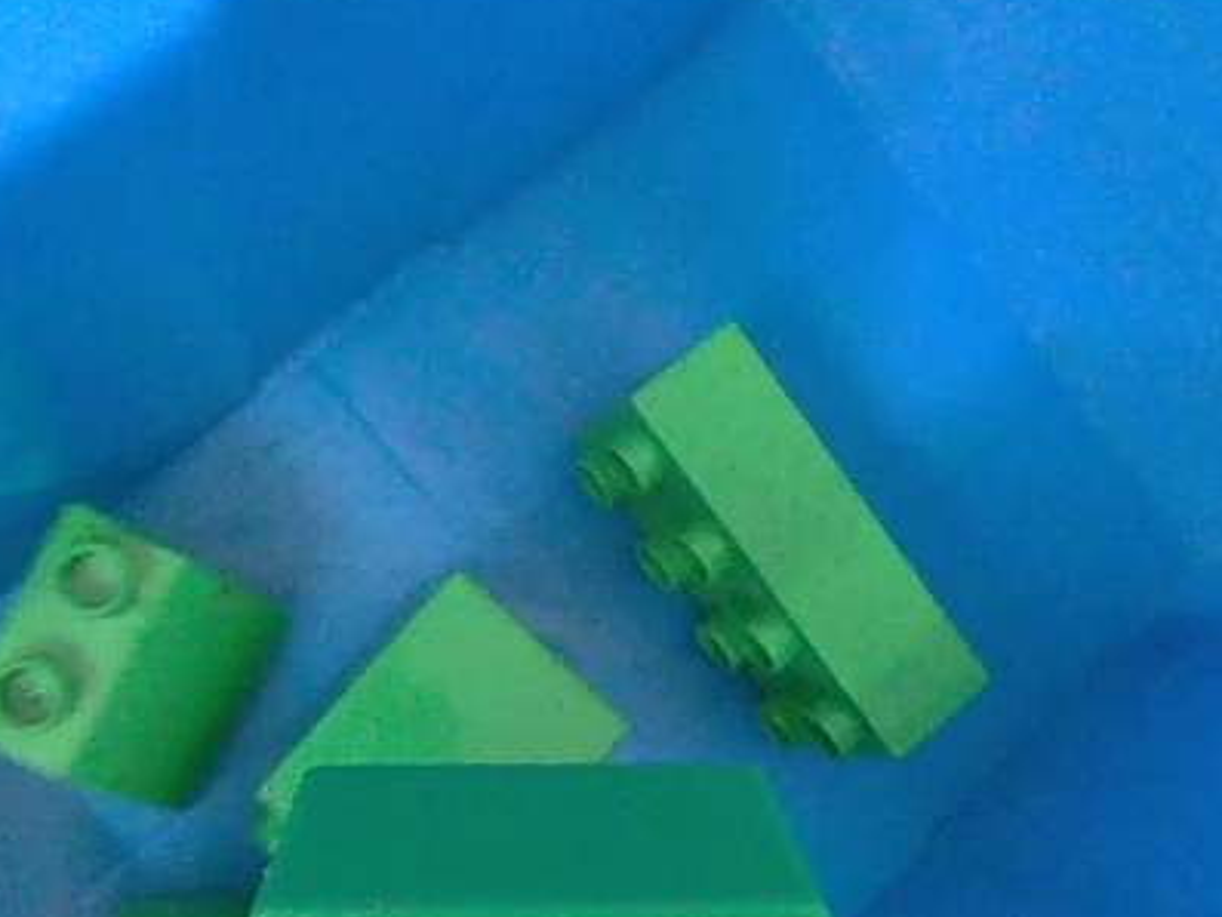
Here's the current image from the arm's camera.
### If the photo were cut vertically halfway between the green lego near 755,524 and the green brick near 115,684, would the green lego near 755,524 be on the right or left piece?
right

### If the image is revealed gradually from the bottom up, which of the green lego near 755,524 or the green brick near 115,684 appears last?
the green lego

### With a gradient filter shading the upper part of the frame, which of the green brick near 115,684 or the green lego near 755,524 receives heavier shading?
the green lego

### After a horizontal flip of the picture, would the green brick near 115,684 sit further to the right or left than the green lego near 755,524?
right

